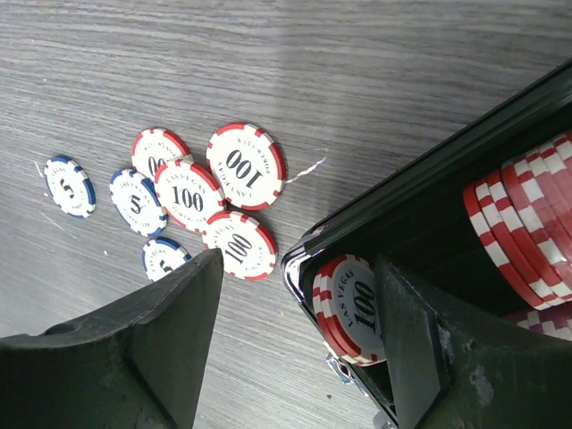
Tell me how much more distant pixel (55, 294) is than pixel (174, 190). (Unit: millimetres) 118 millimetres
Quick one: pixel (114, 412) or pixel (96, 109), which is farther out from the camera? Pixel (96, 109)
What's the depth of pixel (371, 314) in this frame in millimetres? 137 millimetres
